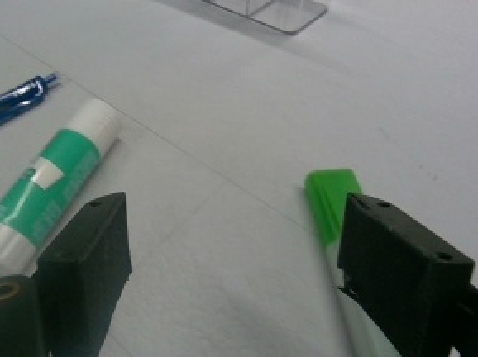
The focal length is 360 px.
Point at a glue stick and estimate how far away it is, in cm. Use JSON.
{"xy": [2, 243], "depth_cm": 14.4}
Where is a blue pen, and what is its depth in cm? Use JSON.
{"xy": [19, 99], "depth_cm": 22.3}
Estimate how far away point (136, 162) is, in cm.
19.8
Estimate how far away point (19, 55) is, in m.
0.27
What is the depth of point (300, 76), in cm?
24.1
